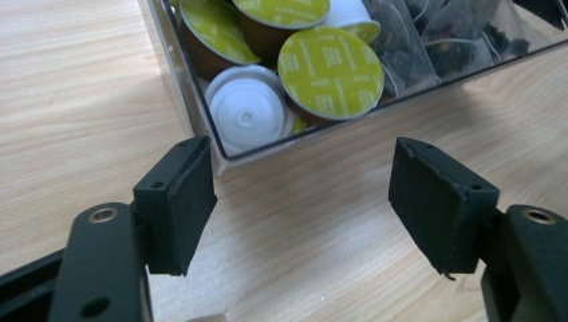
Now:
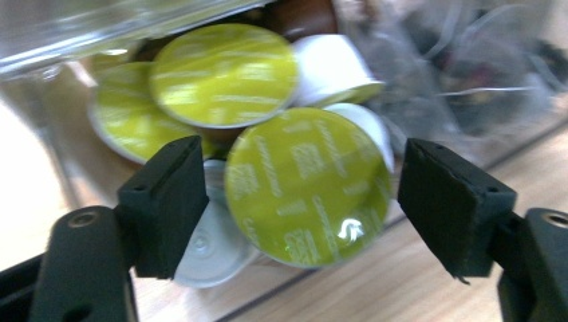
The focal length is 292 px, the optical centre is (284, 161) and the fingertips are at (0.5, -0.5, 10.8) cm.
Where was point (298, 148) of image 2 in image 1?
[327, 49]
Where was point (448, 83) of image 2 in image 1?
[425, 39]
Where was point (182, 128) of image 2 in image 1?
[239, 39]
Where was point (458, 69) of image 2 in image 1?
[432, 28]
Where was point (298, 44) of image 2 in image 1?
out of view
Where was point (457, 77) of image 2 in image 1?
[431, 34]
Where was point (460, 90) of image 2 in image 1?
[432, 42]
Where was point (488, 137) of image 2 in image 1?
[446, 78]
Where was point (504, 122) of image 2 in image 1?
[458, 70]
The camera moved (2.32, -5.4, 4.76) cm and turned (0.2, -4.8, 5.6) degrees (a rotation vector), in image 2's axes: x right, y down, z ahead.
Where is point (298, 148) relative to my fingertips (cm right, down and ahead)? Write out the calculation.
Match in image 1: (327, 49)
Lens distortion: small
Corrected for the turn = (327, 49) rotated by (-0.2, 4.8, -5.6) degrees = (341, 44)
Shift in y = 44 − 148 = -104 px
Pixels from centre = 44 − 161 = -117 px
Depth = (focal length × move down − pixels from centre × move ahead) ÷ shift = (292 × (-5.4) − (-117) × 4.76) ÷ (-104) = (-1576.8 − (-556.92)) ÷ (-104) = -1019.88 ÷ (-104) = 9.8 cm
Right of the camera = (x − centre x) × depth ÷ focal length = (298 − 284) × 9.8 ÷ 292 = 0.5 cm
Down from the camera = (y − centre y) × depth ÷ focal length = (148 − 161) × 9.8 ÷ 292 = -0.4 cm
From the fingertips = (right, down, depth) − fingertips = (0.5, -0.4, 9.8) − (0.5, -0.5, 10.8) = (0.0, 0.1, -1.0) cm
Between the fingers? yes
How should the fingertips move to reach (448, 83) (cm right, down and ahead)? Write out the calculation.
Match in image 1: (425, 39)
Lens distortion: small
Corrected for the turn = (425, 39) rotated by (-0.2, 4.8, -5.6) degrees = (443, 20)
Shift in y = 20 − 83 = -63 px
Pixels from centre = 20 − 161 = -141 px
Depth = (focal length × move down − pixels from centre × move ahead) ÷ shift = (292 × (-5.4) − (-141) × 4.76) ÷ (-63) = (-1576.8 − (-671.16)) ÷ (-63) = -905.64 ÷ (-63) = 14.4 cm
Right of the camera = (x − centre x) × depth ÷ focal length = (448 − 284) × 14.4 ÷ 292 = 8.1 cm
Down from the camera = (y − centre y) × depth ÷ focal length = (83 − 161) × 14.4 ÷ 292 = -3.8 cm
From the fingertips = (right, down, depth) − fingertips = (8.1, -3.8, 14.4) − (0.5, -0.5, 10.8) = (7.6, -3.3, 3.6) cm
Between the fingers? no
